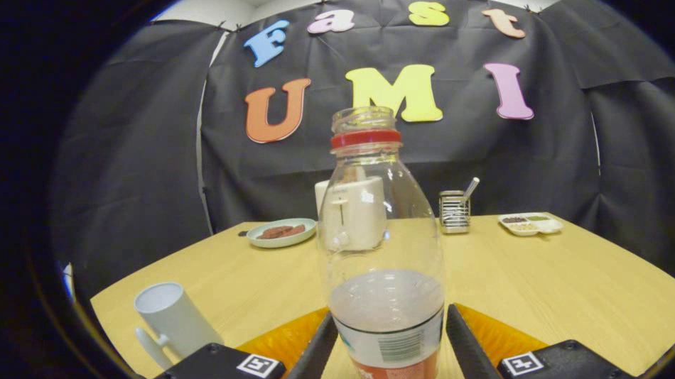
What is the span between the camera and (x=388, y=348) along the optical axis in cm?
8.7

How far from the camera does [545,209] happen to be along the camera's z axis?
581 mm

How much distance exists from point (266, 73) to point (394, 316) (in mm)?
1259

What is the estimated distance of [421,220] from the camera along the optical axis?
9.8 cm

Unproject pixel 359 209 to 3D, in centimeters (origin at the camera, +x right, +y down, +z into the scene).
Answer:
(0.9, 1.0, 9.7)

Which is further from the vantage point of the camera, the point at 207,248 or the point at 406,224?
the point at 207,248

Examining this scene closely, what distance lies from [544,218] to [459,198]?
24.6 cm

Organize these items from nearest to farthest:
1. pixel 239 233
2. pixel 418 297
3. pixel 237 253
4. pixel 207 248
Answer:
1. pixel 418 297
2. pixel 237 253
3. pixel 207 248
4. pixel 239 233

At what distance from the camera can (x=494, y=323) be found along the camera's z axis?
0.084 metres

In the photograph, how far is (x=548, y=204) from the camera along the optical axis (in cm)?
57.5

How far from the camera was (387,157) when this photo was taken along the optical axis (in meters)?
0.106

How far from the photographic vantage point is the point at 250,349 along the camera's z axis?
0.269 feet

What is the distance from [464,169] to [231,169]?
993mm

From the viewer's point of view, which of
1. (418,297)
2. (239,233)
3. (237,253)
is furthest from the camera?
(239,233)

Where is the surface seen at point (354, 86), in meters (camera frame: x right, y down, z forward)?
(0.044, -0.464, 0.828)

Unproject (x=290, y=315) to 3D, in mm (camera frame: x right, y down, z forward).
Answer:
(-75, 190, 270)

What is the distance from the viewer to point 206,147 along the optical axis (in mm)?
1121

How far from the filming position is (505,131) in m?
0.631

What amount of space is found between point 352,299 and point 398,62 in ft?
3.132

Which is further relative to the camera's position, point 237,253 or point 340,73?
point 340,73

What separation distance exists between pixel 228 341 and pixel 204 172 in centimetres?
113.4

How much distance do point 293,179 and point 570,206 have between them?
109.2cm

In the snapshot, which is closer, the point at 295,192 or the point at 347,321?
the point at 347,321
